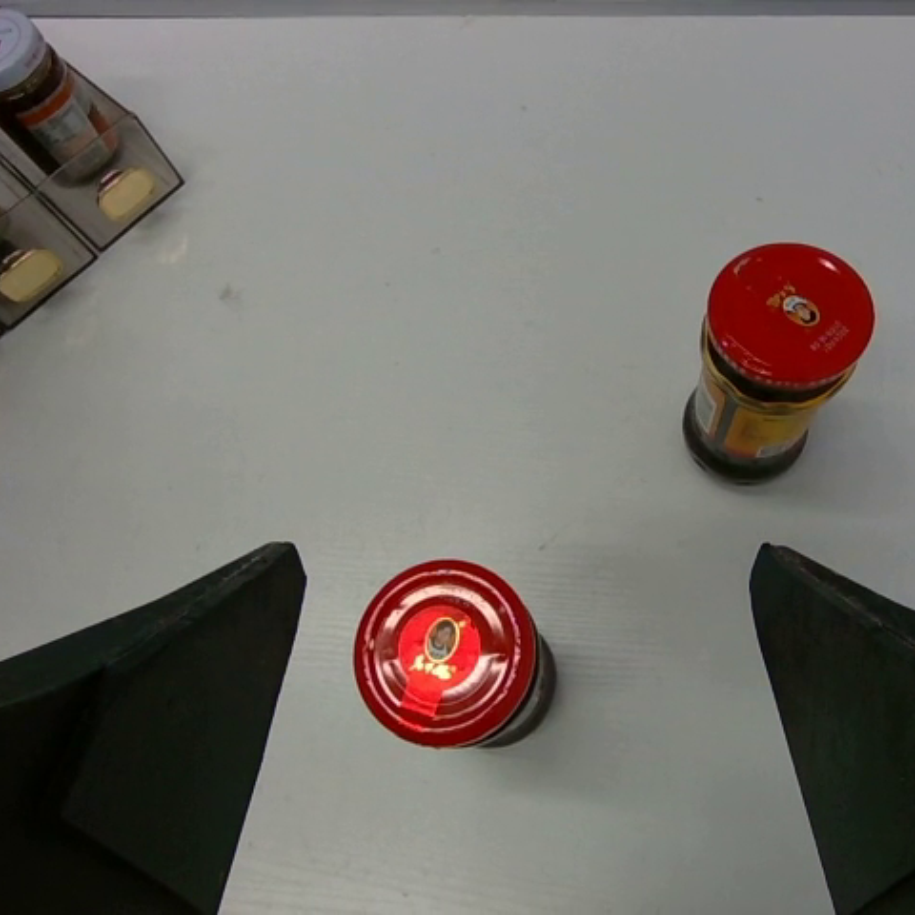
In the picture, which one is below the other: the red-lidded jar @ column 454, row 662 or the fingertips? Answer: The red-lidded jar @ column 454, row 662
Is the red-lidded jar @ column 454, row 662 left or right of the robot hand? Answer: Left
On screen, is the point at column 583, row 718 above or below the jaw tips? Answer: Below
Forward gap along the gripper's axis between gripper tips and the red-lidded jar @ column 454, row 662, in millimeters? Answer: 35 mm
